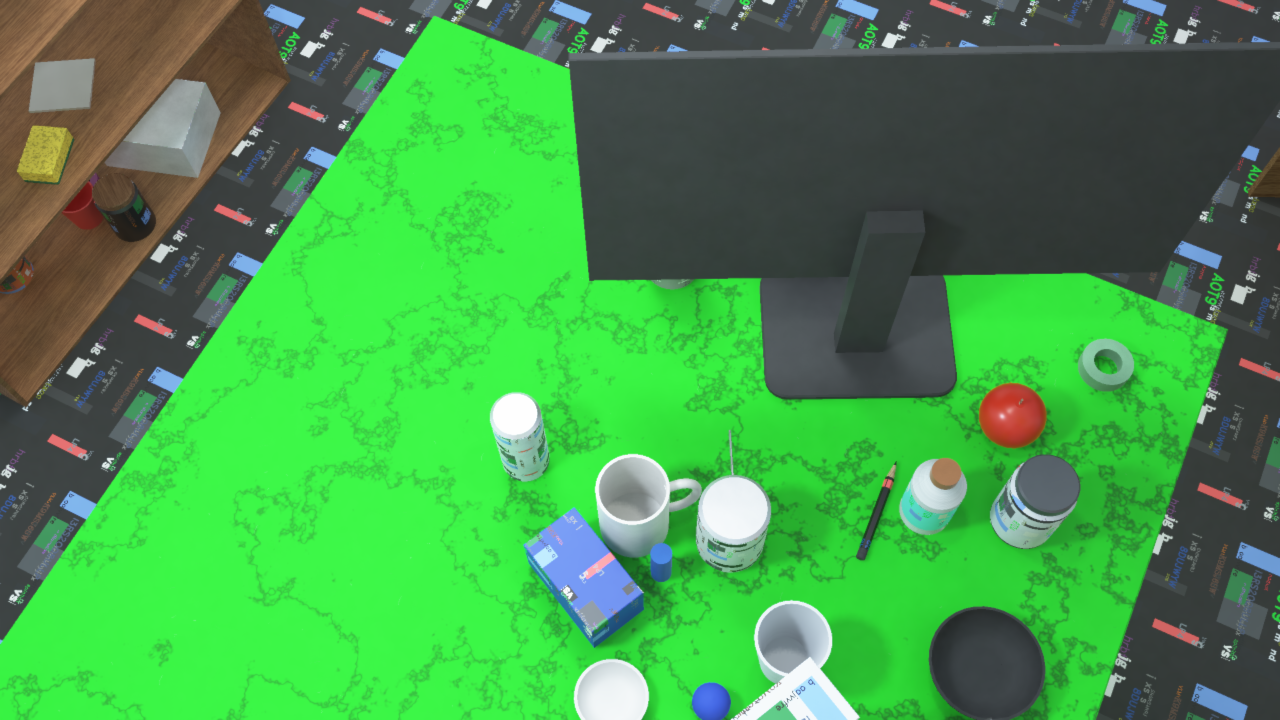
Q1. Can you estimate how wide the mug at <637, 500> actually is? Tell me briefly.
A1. To fit around the mug at <637, 500>, the fingers should spread 0.3 ft.

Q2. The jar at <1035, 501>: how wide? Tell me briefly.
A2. The jar at <1035, 501> measures 0.2 ft across.

